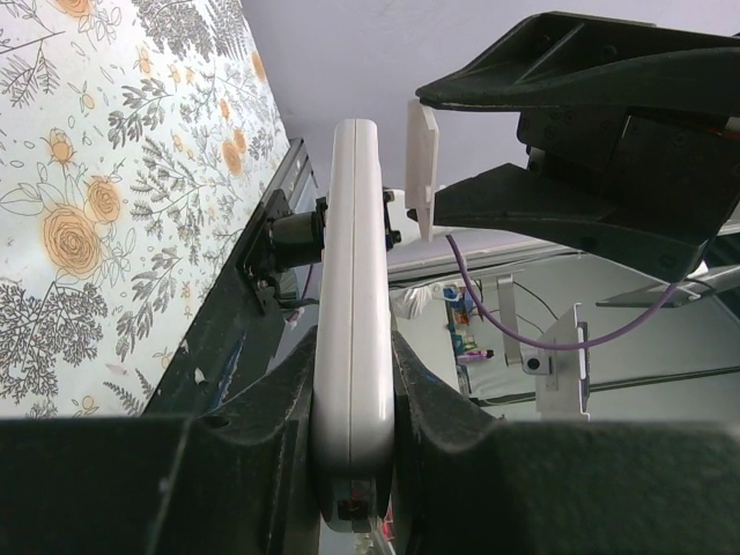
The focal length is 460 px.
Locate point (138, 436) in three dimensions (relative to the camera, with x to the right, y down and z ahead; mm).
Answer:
(-16, 11, 33)

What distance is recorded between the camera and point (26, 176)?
232mm

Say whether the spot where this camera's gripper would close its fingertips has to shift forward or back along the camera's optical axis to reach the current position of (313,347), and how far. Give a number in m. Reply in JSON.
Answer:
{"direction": "back", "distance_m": 0.025}

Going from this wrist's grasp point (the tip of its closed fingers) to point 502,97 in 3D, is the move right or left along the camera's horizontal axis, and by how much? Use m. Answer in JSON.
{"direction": "right", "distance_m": 0.054}

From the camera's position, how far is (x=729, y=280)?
74.9 centimetres

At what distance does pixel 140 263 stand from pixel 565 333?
2.301 ft

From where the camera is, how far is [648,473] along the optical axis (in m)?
0.03

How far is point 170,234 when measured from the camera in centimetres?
35.1

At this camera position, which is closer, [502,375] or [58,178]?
[58,178]

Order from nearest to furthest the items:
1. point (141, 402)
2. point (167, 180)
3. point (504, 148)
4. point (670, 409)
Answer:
point (141, 402) → point (167, 180) → point (504, 148) → point (670, 409)

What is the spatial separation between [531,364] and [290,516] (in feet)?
3.11

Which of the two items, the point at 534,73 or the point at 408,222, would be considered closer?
the point at 534,73

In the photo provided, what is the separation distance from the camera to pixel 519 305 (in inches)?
37.91

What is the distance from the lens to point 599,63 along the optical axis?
189mm

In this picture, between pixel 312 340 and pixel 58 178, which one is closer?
pixel 312 340

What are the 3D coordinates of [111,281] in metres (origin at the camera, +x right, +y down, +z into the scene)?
(-0.155, 0.000, 0.279)

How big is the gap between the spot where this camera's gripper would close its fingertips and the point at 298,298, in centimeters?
45.1

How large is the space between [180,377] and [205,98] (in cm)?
27.9

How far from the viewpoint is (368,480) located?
0.09m

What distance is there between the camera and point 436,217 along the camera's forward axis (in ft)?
0.66

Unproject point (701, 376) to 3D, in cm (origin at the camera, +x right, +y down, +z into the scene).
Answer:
(243.4, 67.6, 320.3)

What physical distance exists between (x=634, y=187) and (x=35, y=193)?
0.30 meters

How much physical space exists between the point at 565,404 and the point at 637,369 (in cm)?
311.3

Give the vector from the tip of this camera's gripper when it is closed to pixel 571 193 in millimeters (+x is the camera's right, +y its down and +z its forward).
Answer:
(102, -60, 66)

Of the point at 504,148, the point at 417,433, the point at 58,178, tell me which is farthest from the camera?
the point at 504,148

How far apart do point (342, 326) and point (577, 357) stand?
730mm

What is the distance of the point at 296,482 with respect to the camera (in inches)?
2.99
